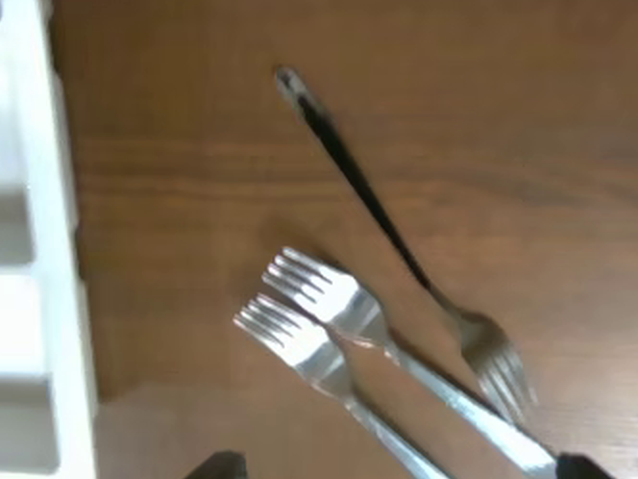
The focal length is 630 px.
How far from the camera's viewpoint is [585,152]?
10.92 inches

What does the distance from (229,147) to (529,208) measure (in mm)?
149

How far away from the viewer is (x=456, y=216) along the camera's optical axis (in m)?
0.297

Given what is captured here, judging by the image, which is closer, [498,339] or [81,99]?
[498,339]

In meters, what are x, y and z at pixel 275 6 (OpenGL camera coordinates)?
(-0.019, 0.109, -0.299)

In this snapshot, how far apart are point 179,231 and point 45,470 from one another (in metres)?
0.131

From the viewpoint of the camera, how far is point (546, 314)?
0.295 metres

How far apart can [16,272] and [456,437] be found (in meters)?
0.250

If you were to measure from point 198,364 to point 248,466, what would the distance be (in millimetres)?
64

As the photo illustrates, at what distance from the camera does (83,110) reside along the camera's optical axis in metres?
0.331

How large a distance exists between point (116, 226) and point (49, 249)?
0.050 meters

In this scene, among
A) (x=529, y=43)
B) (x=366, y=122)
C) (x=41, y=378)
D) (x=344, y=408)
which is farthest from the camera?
(x=41, y=378)

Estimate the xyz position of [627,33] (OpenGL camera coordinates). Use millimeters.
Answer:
(137, 92, -264)

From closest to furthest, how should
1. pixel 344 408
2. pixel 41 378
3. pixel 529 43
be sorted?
pixel 529 43 → pixel 344 408 → pixel 41 378

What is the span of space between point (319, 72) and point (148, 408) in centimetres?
20.5

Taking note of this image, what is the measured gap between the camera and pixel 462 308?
0.305m

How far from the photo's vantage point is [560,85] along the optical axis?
275mm

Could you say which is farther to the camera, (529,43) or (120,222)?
(120,222)

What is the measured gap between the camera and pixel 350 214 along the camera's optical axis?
0.309 m

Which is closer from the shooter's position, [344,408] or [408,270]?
[408,270]

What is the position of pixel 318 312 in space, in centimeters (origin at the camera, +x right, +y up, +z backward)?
(0.1, -3.7, -32.0)

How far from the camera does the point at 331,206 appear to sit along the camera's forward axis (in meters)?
0.310

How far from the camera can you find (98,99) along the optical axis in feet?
1.075
